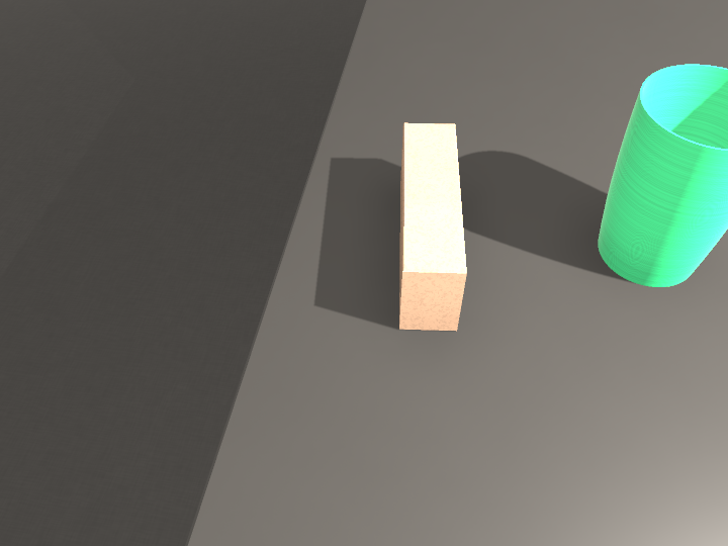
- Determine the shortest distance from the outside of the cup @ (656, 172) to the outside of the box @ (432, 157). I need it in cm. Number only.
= 10
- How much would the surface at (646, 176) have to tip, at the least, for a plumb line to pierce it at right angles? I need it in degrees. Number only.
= 88
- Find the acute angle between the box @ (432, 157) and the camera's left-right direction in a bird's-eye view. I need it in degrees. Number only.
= 88
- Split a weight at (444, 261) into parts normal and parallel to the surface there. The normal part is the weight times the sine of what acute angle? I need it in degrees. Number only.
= 90
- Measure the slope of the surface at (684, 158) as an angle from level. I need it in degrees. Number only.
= 90
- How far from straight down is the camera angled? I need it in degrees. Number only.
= 40
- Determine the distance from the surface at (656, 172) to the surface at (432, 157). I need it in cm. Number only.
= 14
